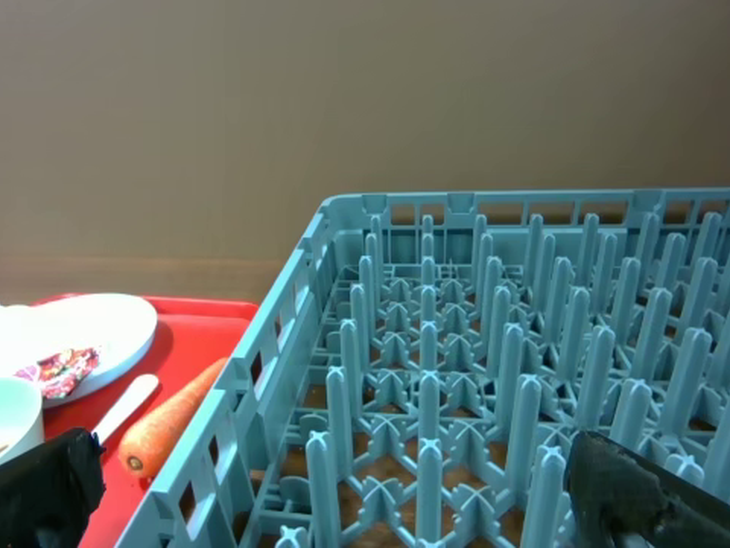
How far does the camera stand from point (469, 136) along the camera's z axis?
21.59 inches

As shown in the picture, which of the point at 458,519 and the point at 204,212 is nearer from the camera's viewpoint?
the point at 458,519

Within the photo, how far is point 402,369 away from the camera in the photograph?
16.27 inches

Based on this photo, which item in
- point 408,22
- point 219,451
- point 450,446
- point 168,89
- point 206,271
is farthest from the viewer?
point 206,271

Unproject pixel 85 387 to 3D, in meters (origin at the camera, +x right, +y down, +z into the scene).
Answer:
(-0.227, 0.092, 0.385)

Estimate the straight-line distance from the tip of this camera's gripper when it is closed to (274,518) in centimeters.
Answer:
22.0

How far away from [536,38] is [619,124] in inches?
4.91

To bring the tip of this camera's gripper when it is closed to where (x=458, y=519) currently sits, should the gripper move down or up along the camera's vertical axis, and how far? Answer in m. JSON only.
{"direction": "down", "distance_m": 0.098}

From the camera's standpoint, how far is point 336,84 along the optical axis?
21.37 inches

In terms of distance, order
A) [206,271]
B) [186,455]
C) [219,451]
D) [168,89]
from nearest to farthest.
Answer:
[186,455] < [219,451] < [168,89] < [206,271]

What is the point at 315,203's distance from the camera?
1.997 ft

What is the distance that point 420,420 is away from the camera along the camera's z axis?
1.147ft

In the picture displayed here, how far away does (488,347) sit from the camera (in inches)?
15.93

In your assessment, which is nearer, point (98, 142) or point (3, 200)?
point (98, 142)

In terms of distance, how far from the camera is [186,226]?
25.65 inches

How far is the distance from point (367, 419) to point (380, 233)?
0.240 metres

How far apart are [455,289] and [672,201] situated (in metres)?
0.247

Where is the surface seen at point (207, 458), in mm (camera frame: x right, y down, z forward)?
(-76, 89, 232)

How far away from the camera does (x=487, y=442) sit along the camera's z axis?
0.339m

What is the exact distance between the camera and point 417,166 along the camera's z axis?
0.570 m

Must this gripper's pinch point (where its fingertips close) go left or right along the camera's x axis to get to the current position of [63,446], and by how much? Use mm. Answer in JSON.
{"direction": "left", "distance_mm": 45}

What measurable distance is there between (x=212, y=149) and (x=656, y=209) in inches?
19.78

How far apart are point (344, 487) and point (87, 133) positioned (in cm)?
55.9

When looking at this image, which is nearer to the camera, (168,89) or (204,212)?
(168,89)

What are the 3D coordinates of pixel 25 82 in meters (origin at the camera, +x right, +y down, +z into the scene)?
(-0.433, -0.243, 0.595)

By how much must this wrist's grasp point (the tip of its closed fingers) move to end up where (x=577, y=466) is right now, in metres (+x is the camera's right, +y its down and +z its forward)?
(0.046, 0.001, 0.000)

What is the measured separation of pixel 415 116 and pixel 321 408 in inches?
13.23
